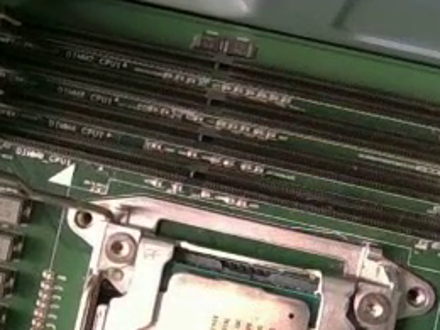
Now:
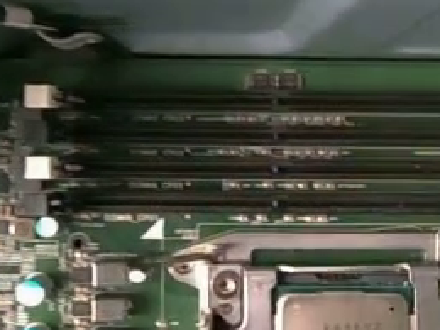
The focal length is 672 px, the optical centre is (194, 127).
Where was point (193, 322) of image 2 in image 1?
[80, 281]
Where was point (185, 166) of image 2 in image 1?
[109, 115]
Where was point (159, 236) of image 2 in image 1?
[67, 182]
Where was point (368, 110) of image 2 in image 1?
[316, 97]
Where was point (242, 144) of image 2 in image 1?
[175, 105]
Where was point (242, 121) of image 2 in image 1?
[180, 80]
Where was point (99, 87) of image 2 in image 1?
[40, 14]
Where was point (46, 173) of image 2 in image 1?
out of view
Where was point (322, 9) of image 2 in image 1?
out of view
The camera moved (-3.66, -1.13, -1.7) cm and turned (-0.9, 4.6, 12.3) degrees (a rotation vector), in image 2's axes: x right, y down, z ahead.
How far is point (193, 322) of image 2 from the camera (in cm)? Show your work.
Same point in image 1: (80, 281)
Lens distortion: small
Without the rotation = (80, 281) rotated by (0.9, -4.6, -12.3) degrees = (60, 299)
Parallax in x = 60 − 193 = -133 px
Pixels from centre = 60 − 194 = -134 px
Depth = (focal length × move right − pixels from centre × move ahead) ÷ parallax = (672 × (-3.66) − (-134) × (-1.7)) ÷ (-133) = (-2459.52 − 227.8) ÷ (-133) = -2687.32 ÷ (-133) = 20.2 cm
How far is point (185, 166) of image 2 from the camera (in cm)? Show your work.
Same point in image 1: (109, 115)
Lens distortion: small
Without the rotation = (109, 115) rotated by (0.9, -4.6, -12.3) degrees = (52, 129)
Parallax in x = 52 − 185 = -133 px
Pixels from centre = 52 − 194 = -142 px
Depth = (focal length × move right − pixels from centre × move ahead) ÷ parallax = (672 × (-3.66) − (-142) × (-1.7)) ÷ (-133) = (-2459.52 − 241.4) ÷ (-133) = -2700.92 ÷ (-133) = 20.3 cm
